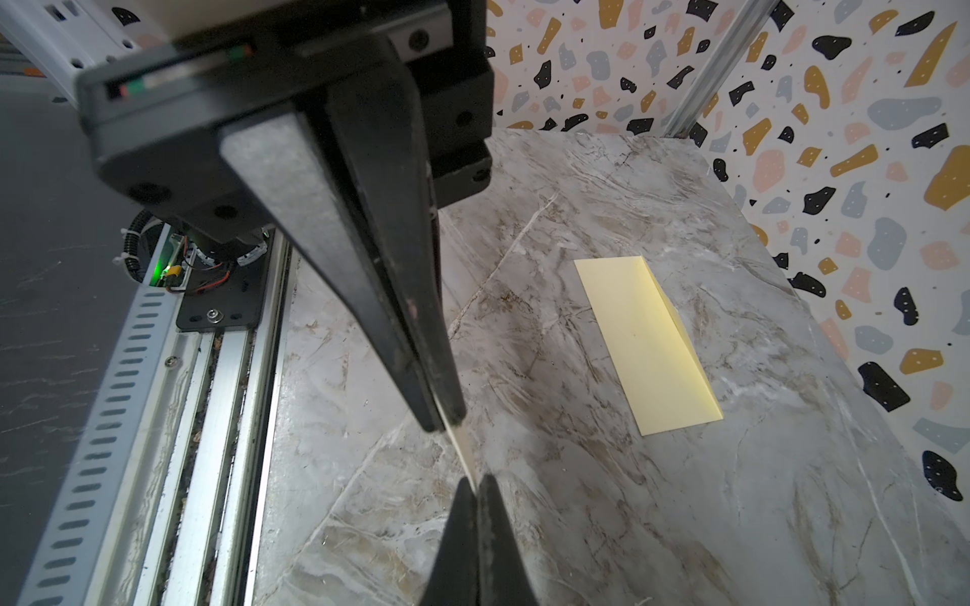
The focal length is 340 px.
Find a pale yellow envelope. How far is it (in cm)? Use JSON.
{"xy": [668, 390], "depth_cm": 39.5}
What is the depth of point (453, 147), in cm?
12.3
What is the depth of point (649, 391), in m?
0.390
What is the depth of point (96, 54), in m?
0.236
